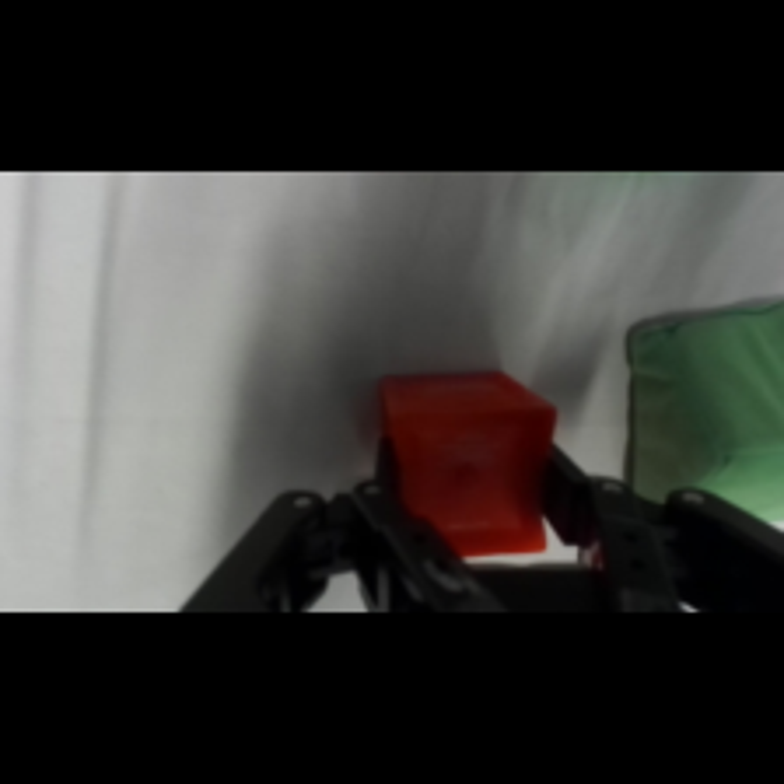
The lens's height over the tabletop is 17.8 cm.
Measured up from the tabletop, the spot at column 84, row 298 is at 0.0 cm.
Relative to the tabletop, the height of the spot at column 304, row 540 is 8.6 cm.
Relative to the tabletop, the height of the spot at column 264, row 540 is 9.2 cm.
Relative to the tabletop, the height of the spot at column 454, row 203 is 0.0 cm.
